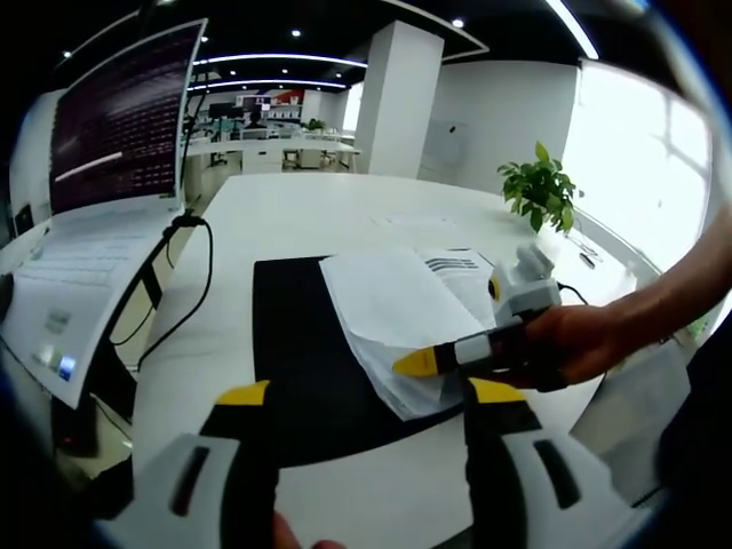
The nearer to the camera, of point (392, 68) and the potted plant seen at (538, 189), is the potted plant seen at (538, 189).
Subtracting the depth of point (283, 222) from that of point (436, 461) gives -36.0 cm.
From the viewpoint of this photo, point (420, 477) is 15.5 cm away.
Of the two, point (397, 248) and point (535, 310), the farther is point (397, 248).
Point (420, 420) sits 20.6 cm from the camera.
